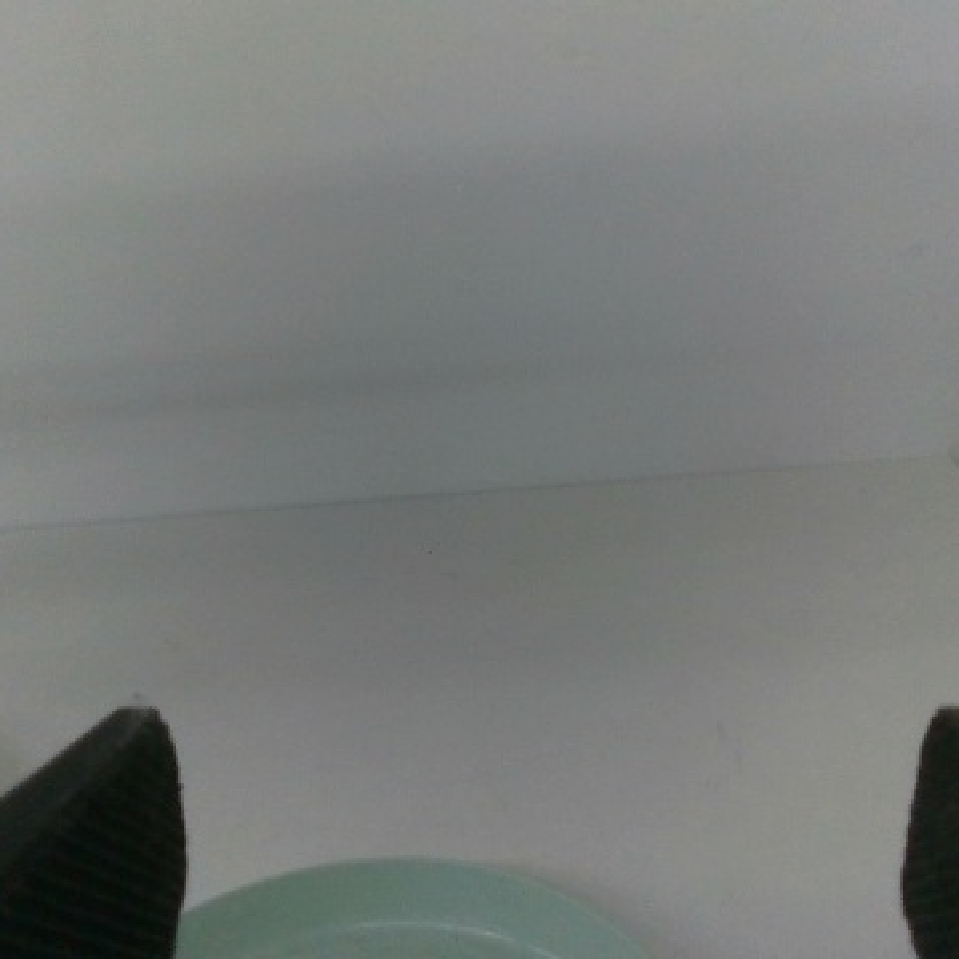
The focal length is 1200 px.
teleop check: sideways distance from claw to the mint green bowl at 379,907 (m)? No need to be exact.
Answer: left 0.04
Can you tell how far the mint green bowl at 379,907 is from the camera (m)? No need to be exact. Digits only.
Answer: 0.36
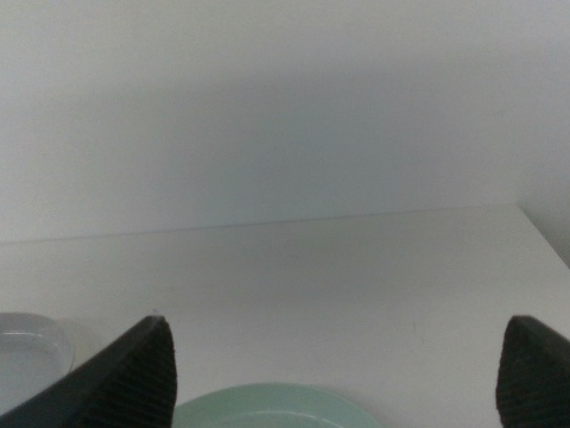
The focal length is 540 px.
teleop check: sideways distance from claw to the mint green bowl at 263,404 (m)? No need to be exact.
Answer: left 0.04
Can you tell how far the mint green bowl at 263,404 is from the camera (m)? No need to be exact. Digits only.
Answer: 0.36
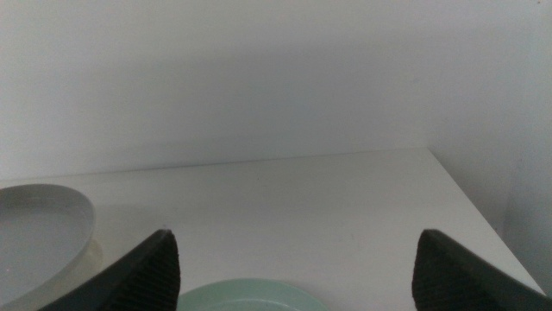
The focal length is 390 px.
teleop check: sideways distance from claw to the mint green bowl at 242,294 (m)? No need to be exact.
Answer: left 0.04
Can you tell how far the mint green bowl at 242,294 is from the camera (m)? No need to be exact. Digits only.
Answer: 0.36
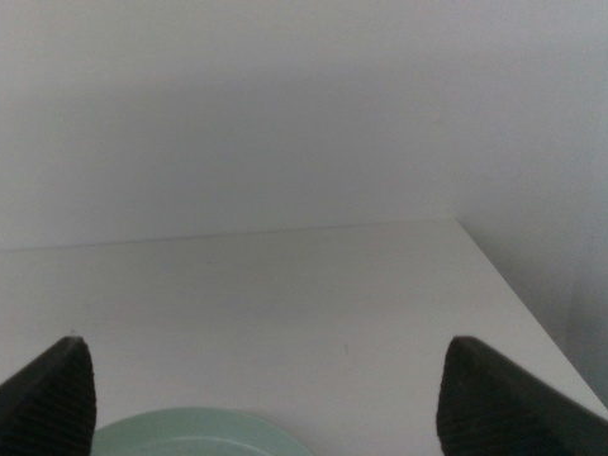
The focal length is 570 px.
teleop check: sideways distance from claw to the mint green bowl at 195,431 (m)? No need to be exact.
Answer: left 0.03
Can you tell how far the mint green bowl at 195,431 is from the camera (m)? No need to be exact. Digits only.
Answer: 0.36
